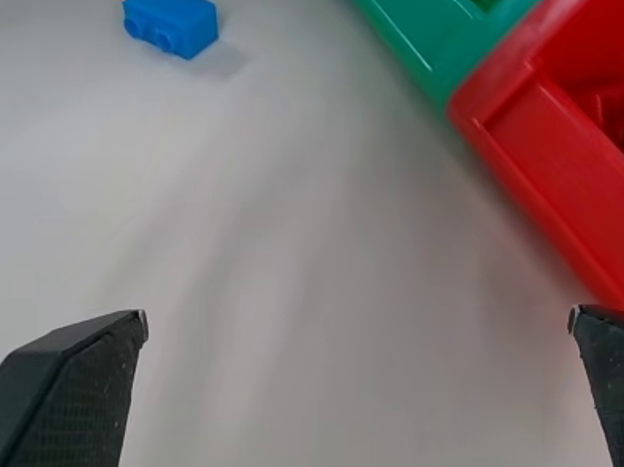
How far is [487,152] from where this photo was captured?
0.610 ft

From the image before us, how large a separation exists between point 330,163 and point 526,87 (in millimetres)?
75

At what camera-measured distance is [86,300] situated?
18.3 centimetres

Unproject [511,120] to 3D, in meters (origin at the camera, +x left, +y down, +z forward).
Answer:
(-0.057, -0.032, 0.179)

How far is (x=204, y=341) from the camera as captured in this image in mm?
178

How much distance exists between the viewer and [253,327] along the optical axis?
0.594 ft

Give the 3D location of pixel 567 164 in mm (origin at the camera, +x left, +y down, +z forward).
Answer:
(-70, -19, 169)

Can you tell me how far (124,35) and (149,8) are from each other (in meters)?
0.02

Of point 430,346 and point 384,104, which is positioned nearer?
point 430,346

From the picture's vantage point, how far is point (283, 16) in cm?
27.6

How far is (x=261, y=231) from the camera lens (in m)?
0.21

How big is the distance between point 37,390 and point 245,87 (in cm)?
19.5

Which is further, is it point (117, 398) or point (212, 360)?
point (212, 360)

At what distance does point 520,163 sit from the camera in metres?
0.18

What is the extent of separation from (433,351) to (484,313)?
0.02 m

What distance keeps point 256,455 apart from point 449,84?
0.404ft

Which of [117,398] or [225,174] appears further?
[225,174]

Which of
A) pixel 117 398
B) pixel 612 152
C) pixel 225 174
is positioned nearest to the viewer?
pixel 117 398

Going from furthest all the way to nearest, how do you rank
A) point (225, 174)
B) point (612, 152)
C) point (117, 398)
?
point (225, 174)
point (612, 152)
point (117, 398)

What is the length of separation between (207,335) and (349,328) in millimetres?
41

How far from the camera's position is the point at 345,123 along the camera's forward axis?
23.9 cm

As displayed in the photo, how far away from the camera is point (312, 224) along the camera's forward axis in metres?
0.21

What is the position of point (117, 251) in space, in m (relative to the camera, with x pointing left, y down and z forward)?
(0.060, 0.006, 0.196)
